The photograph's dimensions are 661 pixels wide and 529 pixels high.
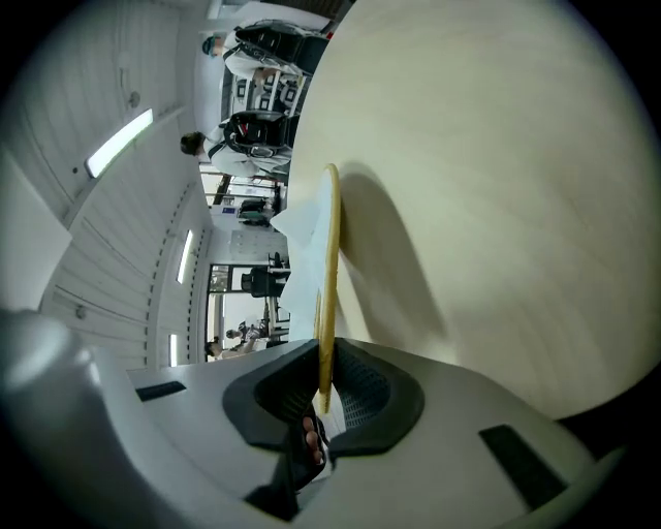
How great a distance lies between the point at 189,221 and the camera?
3353 mm

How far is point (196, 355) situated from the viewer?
3218 mm

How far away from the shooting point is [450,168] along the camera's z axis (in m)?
0.096

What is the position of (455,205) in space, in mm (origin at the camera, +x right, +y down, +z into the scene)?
(101, -45, 97)

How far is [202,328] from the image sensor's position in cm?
374.4

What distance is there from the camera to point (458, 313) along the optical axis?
0.323 feet

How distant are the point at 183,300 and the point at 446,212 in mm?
5077

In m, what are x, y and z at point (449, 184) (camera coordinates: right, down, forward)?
(0.100, -0.064, 0.099)

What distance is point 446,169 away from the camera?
99 mm

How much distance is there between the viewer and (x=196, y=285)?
3.961 meters

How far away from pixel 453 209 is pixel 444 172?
0.111ft

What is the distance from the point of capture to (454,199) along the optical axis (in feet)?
0.318

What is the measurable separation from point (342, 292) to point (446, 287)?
0.556 ft

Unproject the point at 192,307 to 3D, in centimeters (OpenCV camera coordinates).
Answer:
(-392.2, 129.1, 366.4)

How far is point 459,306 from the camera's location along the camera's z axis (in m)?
0.098
